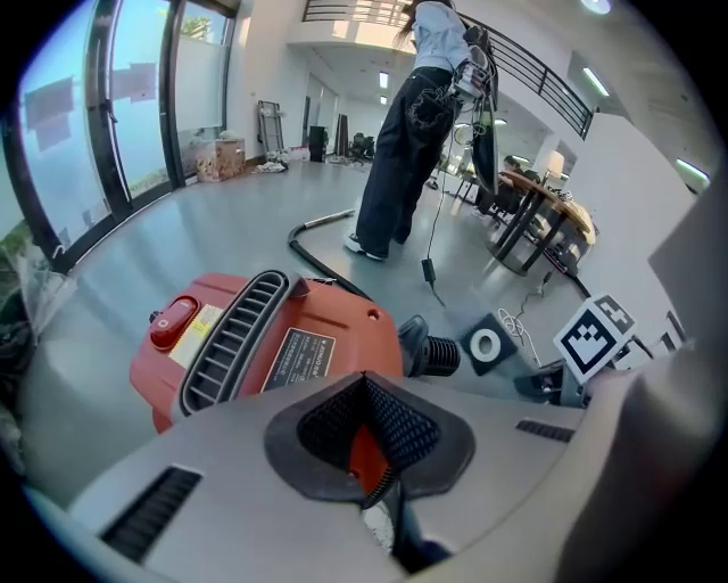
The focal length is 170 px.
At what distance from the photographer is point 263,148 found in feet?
7.553

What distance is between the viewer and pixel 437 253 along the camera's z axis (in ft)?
3.926

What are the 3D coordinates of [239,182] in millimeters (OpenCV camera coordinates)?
(-1433, -1254, 1568)

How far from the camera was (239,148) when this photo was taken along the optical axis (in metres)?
1.646

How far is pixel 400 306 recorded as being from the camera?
0.760 metres

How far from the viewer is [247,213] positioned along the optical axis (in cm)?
107.3

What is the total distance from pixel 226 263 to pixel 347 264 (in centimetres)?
60.7

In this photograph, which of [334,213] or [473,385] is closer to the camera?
[473,385]

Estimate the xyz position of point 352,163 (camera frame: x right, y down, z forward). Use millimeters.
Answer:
(-369, -4388, 5186)

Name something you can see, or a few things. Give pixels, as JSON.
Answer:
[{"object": "standing person", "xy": [408, 124]}]

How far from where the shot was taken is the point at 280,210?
3.879 feet

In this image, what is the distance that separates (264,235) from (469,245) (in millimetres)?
1714

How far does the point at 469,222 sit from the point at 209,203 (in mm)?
3009

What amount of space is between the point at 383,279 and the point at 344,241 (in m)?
0.360

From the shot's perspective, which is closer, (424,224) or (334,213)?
(334,213)

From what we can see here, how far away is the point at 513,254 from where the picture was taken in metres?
1.727

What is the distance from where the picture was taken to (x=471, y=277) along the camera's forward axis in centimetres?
108.9
